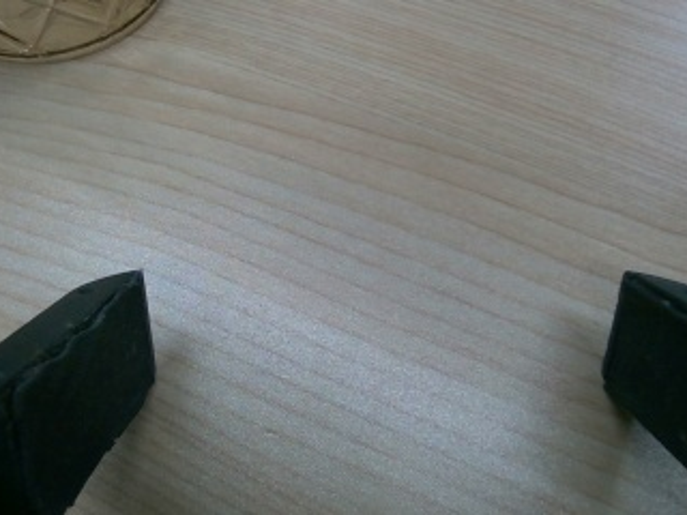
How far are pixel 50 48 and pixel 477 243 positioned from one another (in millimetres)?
132

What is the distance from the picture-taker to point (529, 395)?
92mm

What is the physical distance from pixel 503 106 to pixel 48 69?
13.0cm

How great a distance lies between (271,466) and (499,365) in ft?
0.160

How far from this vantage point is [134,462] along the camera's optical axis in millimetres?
86

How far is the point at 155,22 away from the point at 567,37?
0.416 feet

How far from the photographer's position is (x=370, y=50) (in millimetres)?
138

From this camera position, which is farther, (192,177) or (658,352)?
(192,177)

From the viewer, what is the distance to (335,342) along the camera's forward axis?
97 millimetres

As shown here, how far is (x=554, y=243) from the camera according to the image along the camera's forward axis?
108mm

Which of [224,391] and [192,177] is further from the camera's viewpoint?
[192,177]

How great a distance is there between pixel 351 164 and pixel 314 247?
0.026 m

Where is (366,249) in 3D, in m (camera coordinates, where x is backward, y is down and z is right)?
(-0.107, -0.002, 0.005)

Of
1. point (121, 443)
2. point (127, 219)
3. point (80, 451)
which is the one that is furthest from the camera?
point (127, 219)

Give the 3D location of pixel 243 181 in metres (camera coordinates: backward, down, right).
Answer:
(-0.116, -0.019, -0.025)

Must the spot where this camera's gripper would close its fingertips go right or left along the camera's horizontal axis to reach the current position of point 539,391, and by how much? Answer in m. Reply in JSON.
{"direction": "right", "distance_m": 0.032}

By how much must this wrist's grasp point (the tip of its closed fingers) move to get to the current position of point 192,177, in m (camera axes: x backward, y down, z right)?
(-0.004, -0.027, -0.045)

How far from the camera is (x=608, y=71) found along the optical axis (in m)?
0.135

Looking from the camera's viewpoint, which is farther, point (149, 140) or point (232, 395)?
point (149, 140)

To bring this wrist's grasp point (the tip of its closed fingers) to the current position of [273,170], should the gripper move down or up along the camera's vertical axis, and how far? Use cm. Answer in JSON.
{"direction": "up", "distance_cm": 2.8}

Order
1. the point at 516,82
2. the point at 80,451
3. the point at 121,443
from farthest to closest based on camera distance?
the point at 516,82, the point at 121,443, the point at 80,451

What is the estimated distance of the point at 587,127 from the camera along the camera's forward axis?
125 mm

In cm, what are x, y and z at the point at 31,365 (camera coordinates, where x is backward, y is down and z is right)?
(-5.4, 1.3, -3.7)

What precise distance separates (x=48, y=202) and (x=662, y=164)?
0.504 ft

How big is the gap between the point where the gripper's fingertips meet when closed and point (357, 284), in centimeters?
1.0

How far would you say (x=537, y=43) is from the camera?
5.53 inches

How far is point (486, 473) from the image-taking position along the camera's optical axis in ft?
0.282
